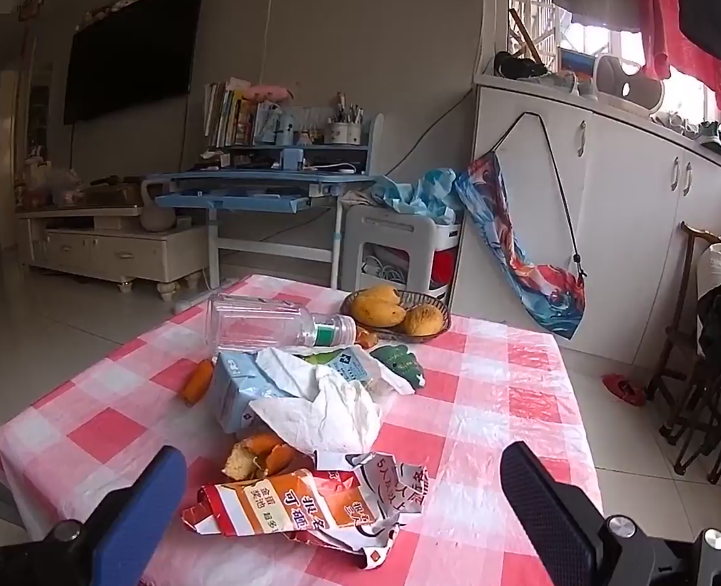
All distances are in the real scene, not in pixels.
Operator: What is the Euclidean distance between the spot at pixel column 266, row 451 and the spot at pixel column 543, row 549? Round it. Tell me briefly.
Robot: About 19 cm, straight-line.
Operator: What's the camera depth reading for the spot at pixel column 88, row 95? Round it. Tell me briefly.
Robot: Estimated at 175 cm.
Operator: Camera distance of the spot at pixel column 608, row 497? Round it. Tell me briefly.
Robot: About 73 cm.
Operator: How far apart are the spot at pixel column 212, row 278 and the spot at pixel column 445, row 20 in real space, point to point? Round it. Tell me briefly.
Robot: Close to 152 cm.
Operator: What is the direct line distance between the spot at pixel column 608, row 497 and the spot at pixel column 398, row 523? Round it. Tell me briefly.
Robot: roughly 89 cm
